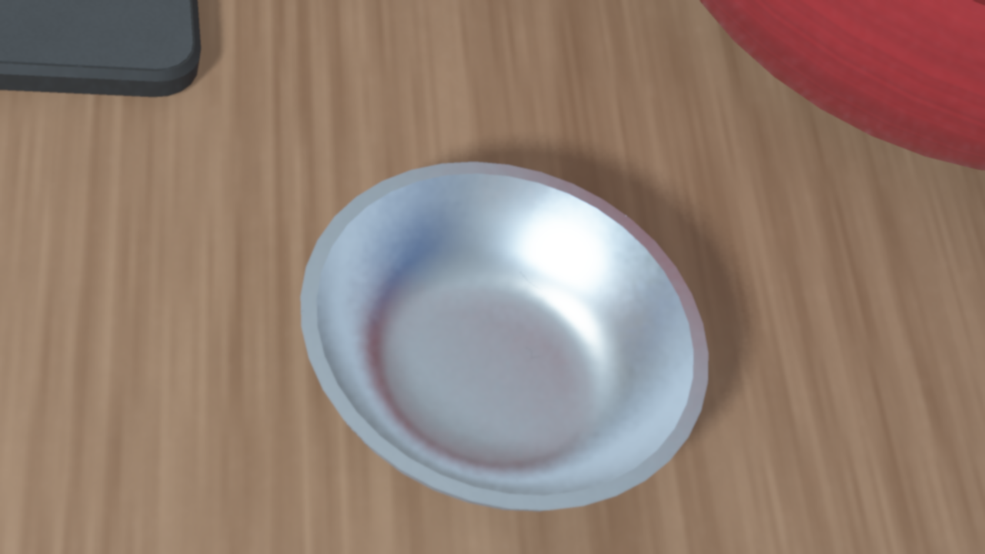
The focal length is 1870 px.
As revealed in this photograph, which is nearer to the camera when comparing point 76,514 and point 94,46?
point 76,514

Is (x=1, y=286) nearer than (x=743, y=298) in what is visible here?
Yes

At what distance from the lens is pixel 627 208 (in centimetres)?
40.5

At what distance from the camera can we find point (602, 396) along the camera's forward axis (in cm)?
36.8

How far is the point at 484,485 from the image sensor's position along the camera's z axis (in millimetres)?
344

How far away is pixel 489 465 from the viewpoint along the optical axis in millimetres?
352

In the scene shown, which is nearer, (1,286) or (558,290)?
(1,286)

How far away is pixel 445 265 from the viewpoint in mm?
376

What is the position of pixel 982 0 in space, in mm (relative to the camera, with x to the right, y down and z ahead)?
(123, -69, 468)

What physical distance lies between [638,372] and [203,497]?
8.9cm

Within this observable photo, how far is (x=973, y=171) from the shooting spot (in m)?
0.437

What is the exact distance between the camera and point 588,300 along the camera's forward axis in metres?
0.378

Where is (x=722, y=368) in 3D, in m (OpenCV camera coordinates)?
(0.048, 0.019, 0.385)

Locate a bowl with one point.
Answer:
[504, 336]

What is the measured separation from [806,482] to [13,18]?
0.188 metres

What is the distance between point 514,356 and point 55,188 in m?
0.098

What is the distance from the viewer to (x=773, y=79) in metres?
0.439
